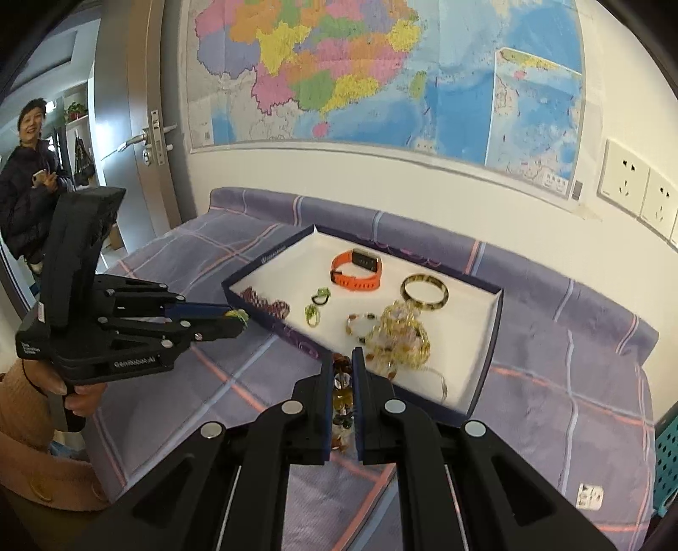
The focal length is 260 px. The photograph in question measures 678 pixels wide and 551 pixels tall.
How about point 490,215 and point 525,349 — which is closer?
point 525,349

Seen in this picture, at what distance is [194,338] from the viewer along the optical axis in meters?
0.159

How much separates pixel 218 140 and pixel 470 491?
0.745m

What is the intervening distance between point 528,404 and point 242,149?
687 mm

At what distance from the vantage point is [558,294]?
0.288 m

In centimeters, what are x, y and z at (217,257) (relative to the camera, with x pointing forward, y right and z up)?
(38.5, -19.9, 5.8)

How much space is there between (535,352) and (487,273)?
0.148 meters

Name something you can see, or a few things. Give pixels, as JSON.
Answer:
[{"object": "person", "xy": [30, 178]}]

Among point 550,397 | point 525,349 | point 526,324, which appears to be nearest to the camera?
point 550,397

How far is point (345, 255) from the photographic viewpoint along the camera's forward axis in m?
0.355

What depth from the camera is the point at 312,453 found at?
60mm

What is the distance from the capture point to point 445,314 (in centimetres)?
28.8

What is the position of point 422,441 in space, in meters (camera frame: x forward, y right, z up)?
(0.057, 0.021, -0.038)

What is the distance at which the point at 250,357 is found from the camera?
24.8 cm

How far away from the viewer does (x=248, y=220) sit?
0.485m

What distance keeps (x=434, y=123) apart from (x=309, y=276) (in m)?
0.283

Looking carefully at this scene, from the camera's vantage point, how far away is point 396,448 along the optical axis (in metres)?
0.061

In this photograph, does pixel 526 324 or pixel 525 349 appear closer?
pixel 525 349
